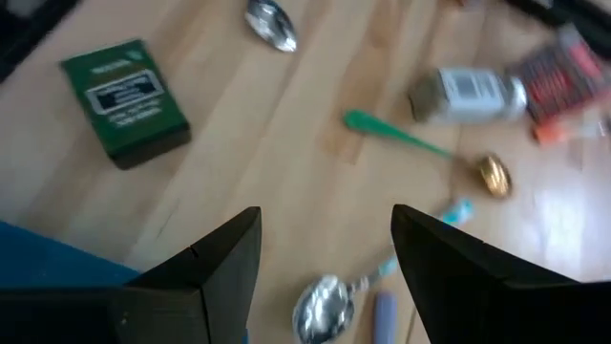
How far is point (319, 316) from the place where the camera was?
21.8 centimetres

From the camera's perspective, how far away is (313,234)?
10.10 inches

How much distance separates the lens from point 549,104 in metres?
0.35

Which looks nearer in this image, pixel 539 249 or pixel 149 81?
pixel 149 81

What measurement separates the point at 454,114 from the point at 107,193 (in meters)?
0.31

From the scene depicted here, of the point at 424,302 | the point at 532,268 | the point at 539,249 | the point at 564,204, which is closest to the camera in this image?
the point at 532,268

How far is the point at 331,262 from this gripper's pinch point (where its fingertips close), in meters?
0.15

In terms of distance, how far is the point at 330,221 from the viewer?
0.26 meters

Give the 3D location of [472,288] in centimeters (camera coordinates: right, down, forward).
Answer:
(3.5, 2.4, 6.5)

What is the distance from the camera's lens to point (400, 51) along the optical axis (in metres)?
0.34

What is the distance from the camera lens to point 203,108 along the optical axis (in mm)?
263

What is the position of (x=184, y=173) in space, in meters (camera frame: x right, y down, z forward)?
(-0.094, 0.002, 0.243)

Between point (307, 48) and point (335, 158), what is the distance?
11.7 cm

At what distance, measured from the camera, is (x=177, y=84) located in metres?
0.26

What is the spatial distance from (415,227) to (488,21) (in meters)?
0.43

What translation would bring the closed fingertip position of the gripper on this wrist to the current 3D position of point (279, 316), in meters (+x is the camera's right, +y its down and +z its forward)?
(-0.029, 0.090, 0.123)

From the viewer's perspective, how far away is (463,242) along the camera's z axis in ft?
0.25

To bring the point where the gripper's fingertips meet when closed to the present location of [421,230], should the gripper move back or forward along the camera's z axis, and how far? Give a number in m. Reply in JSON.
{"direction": "back", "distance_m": 0.024}

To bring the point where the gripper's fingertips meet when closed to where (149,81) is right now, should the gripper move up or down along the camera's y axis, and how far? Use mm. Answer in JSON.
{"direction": "up", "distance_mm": 84}

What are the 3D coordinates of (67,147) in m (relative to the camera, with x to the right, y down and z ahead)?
(-0.174, -0.017, 0.227)

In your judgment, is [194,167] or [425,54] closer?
[194,167]

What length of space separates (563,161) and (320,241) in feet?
1.04

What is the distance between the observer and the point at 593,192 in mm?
359

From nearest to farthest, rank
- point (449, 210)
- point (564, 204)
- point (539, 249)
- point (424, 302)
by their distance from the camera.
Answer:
point (424, 302) → point (449, 210) → point (539, 249) → point (564, 204)

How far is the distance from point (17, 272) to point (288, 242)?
0.583ft

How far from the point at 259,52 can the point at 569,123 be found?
1.260 feet

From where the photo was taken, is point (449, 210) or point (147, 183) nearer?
point (147, 183)
